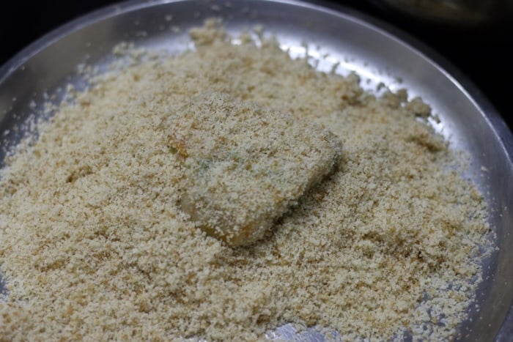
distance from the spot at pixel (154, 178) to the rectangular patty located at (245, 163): 1.4 in
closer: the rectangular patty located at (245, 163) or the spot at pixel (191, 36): the rectangular patty located at (245, 163)
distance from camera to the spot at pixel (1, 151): 14.2 in
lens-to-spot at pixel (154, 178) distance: 12.8 in
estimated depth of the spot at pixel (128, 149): 13.2 in
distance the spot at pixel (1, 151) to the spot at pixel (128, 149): 2.5 in
